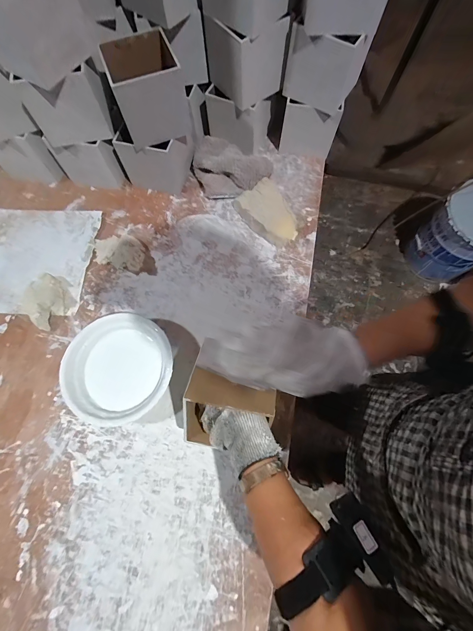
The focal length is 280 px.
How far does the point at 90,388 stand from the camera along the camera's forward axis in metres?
0.45

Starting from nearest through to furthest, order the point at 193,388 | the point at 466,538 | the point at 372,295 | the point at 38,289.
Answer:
the point at 466,538, the point at 193,388, the point at 38,289, the point at 372,295

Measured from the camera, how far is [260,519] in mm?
289

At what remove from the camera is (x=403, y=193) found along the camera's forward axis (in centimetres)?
142.2

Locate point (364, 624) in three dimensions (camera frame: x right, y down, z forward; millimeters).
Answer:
(102, 247, 227)

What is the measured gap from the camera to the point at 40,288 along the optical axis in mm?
514

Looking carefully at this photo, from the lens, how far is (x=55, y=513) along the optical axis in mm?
434

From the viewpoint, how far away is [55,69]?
41.8 cm

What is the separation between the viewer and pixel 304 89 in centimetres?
53.4

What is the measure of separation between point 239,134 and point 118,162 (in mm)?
268

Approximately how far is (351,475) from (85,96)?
0.85 metres

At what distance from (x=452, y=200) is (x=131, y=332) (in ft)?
3.86

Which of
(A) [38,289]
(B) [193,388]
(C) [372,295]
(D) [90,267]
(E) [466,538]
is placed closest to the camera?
(E) [466,538]

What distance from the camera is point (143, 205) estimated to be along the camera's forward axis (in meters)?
0.62

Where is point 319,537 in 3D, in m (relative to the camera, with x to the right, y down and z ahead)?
(0.079, 0.210, 0.269)

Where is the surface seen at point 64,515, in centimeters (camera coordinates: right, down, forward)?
(-26.3, 30.5, 43.4)

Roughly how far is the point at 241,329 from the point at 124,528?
35.3 centimetres

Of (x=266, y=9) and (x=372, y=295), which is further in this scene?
(x=372, y=295)

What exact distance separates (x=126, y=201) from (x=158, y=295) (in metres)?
0.24

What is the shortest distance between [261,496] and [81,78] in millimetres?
644

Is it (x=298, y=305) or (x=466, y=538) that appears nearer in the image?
(x=466, y=538)

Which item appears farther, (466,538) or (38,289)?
(38,289)

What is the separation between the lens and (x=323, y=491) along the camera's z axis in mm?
1043
